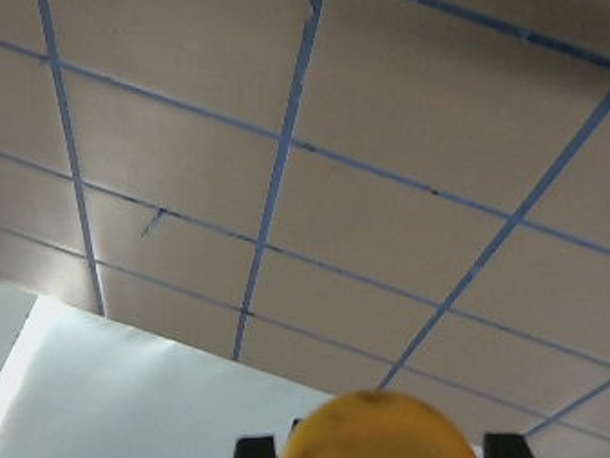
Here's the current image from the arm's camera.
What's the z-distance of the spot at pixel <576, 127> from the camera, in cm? 68.3 centimetres
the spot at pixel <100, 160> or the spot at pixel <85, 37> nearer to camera The spot at pixel <85, 37>
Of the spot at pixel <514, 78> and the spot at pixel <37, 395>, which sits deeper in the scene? The spot at pixel <37, 395>
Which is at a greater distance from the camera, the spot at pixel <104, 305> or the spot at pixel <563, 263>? The spot at pixel <104, 305>
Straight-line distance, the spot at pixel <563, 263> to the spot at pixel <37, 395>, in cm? 187.0 centimetres
